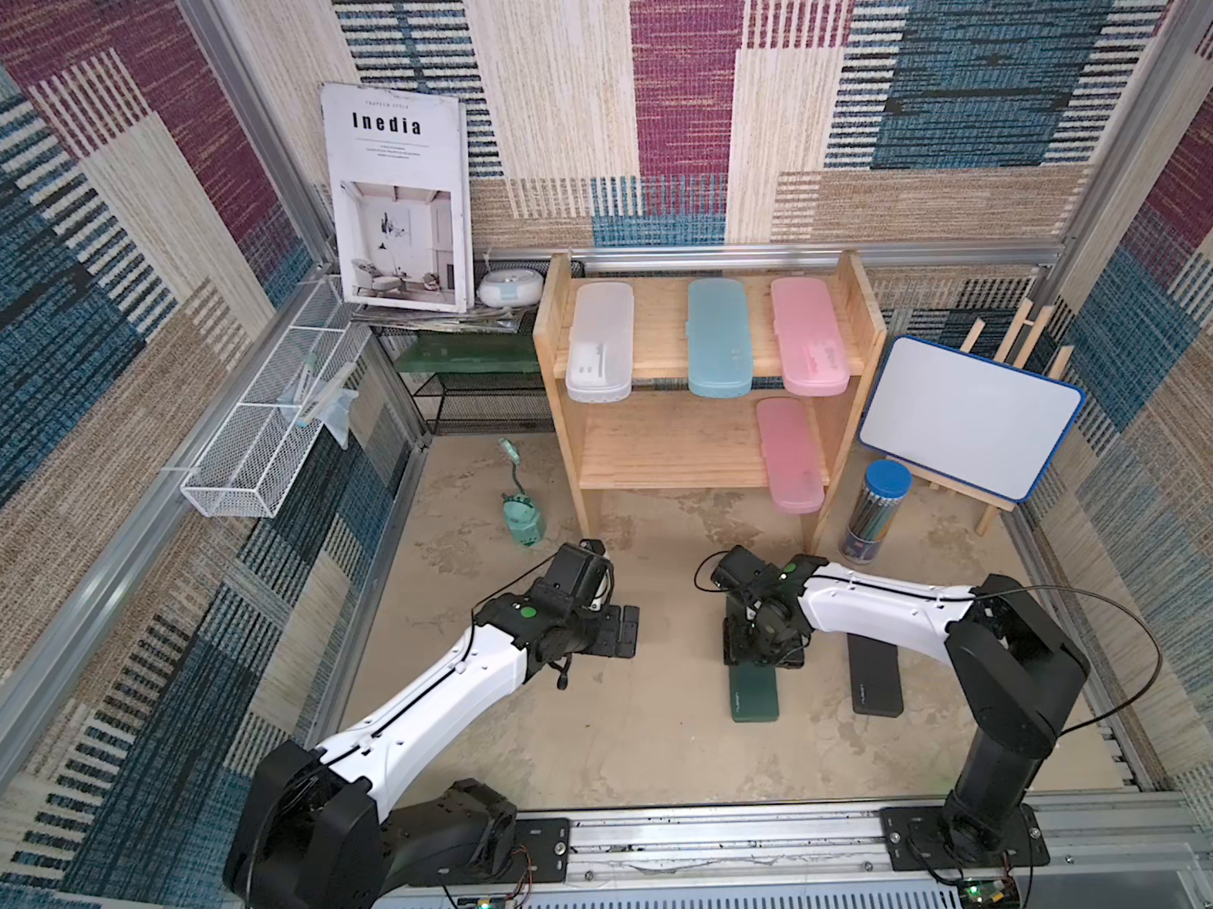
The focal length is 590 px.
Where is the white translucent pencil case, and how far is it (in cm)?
(601, 341), 70.2 cm
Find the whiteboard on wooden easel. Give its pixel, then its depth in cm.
(915, 418), 96.7 cm
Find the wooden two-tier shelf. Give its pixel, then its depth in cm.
(691, 384), 66.2 cm
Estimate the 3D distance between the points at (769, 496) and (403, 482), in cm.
79.0
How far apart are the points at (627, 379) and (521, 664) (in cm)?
32.0
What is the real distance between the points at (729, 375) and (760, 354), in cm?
7.3
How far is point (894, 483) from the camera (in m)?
0.878
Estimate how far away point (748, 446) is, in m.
0.906
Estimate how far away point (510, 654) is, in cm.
54.8
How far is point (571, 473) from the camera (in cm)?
84.4
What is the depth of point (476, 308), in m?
0.890
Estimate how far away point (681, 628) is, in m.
0.950
